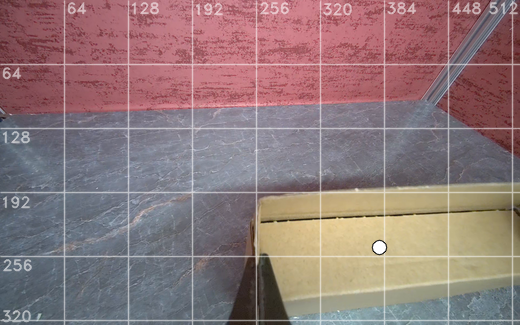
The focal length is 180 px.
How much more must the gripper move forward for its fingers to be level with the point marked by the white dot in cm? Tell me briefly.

It's 3.6 centimeters.

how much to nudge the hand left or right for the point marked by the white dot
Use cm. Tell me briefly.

For the point marked by the white dot: 9.6 centimeters right.

